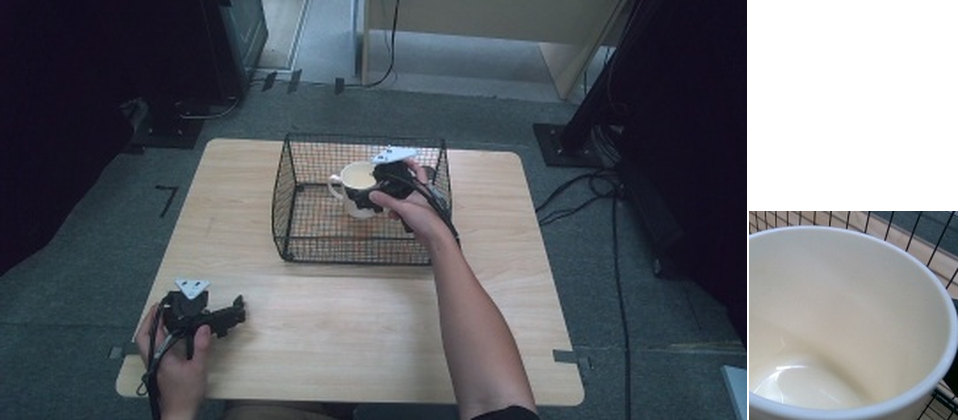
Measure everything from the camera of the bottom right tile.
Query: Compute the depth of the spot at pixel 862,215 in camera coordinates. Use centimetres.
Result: 33.3 centimetres
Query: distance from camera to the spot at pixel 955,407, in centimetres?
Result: 20.6 centimetres
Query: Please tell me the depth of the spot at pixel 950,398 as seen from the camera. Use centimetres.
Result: 20.9 centimetres
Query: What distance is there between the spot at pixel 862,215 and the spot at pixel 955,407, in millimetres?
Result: 222 millimetres
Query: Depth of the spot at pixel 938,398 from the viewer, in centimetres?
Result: 20.8 centimetres
